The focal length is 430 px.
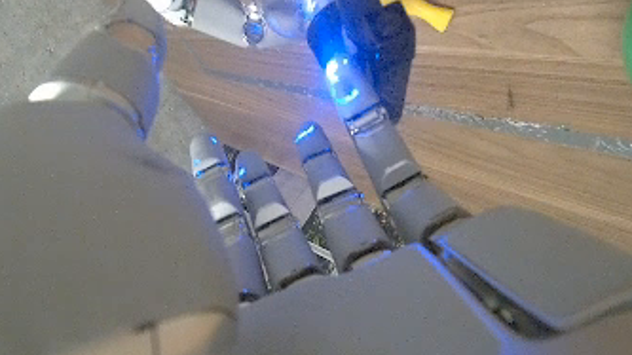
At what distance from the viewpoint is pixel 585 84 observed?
0.310m

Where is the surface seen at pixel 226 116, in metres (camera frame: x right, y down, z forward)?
(-0.188, -0.116, 0.875)

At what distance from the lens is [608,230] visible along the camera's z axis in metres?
0.412

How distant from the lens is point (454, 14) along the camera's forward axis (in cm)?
33.3

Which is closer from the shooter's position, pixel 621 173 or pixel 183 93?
pixel 621 173

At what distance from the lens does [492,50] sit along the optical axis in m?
0.337

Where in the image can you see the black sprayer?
(361,25)

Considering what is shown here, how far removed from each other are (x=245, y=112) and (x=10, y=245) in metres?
0.751

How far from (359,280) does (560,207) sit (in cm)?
42.3

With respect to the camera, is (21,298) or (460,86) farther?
(460,86)

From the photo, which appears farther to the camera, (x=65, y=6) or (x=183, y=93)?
(x=183, y=93)

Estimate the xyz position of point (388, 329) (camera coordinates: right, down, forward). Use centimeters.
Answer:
(1.0, 2.1, 6.4)

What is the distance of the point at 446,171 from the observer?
1.667 feet

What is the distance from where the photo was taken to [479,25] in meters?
0.326

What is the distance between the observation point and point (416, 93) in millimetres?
434

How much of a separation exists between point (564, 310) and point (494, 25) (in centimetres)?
29.8

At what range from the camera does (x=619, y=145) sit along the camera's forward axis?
331 mm

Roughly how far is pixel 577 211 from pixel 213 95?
2.070 ft
